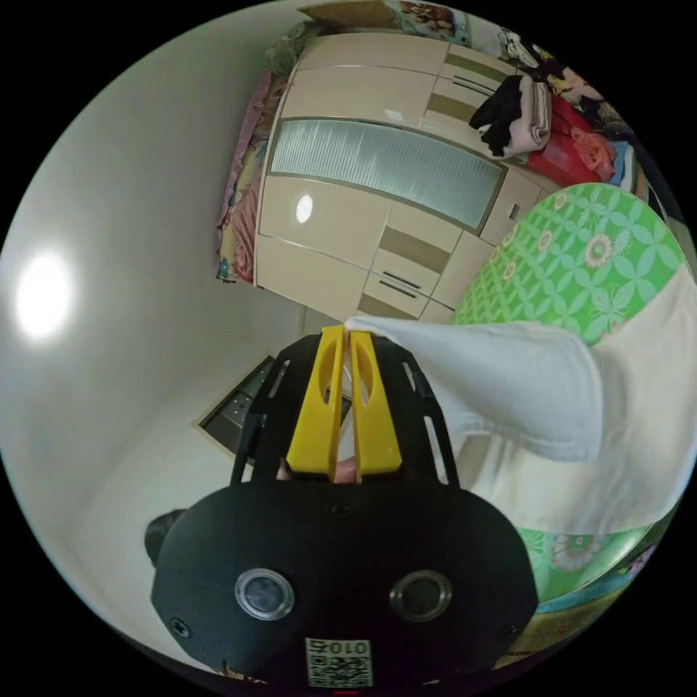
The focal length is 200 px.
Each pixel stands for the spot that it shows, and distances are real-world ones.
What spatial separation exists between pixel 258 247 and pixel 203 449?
2.169 m

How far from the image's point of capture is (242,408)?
92.38 inches

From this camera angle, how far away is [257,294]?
2.580 m

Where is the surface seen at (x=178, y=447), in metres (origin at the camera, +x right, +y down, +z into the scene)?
(-1.925, 1.036, 1.651)

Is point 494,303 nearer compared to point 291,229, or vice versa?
point 494,303

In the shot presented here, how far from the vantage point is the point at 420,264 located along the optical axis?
3.753 ft

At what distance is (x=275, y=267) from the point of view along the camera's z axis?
1521 millimetres

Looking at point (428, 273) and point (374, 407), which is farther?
point (428, 273)

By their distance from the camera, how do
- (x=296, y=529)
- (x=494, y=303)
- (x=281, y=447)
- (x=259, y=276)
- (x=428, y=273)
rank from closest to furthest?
1. (x=296, y=529)
2. (x=281, y=447)
3. (x=494, y=303)
4. (x=428, y=273)
5. (x=259, y=276)

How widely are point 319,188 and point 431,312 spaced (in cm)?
112.0

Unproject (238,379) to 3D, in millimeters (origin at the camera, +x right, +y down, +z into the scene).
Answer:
(-1539, 329, 2567)

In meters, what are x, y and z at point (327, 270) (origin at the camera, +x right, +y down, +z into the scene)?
(-0.152, -0.621, 1.392)

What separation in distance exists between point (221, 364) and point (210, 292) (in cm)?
116.3

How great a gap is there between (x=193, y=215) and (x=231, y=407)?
2189 mm

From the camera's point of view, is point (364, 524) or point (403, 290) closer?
point (364, 524)

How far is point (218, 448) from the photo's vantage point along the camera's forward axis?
187.3 cm

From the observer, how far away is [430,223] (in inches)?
38.08

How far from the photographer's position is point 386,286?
131.3 cm

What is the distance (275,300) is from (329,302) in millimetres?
1323

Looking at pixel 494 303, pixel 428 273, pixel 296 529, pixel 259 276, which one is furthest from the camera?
pixel 259 276

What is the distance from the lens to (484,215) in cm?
80.8

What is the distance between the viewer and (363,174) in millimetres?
913

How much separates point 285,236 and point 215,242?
92.8cm
